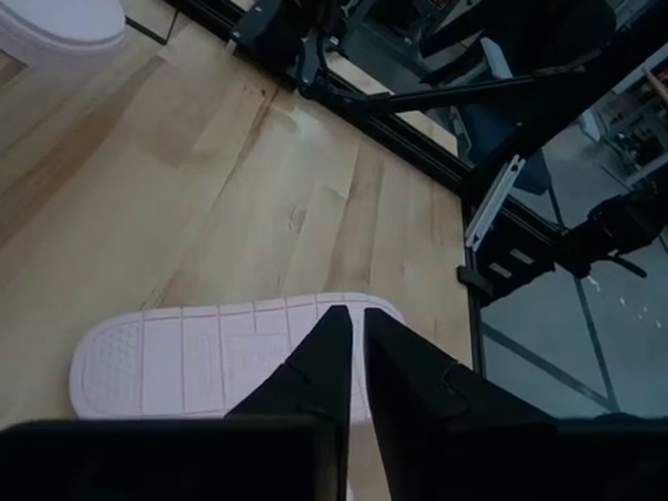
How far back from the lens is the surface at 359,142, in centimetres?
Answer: 66.8
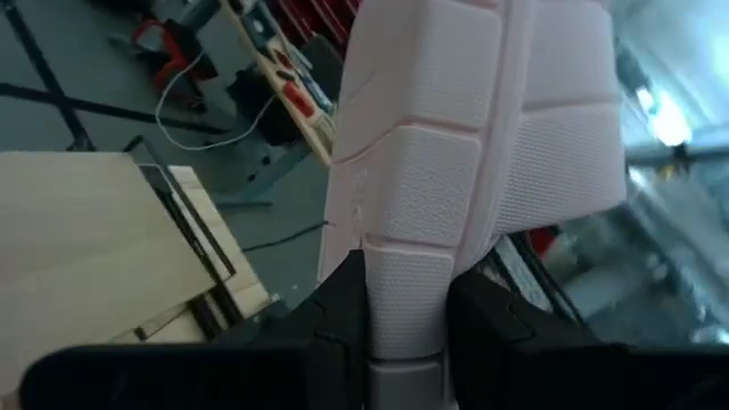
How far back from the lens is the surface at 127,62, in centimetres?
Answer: 241.9
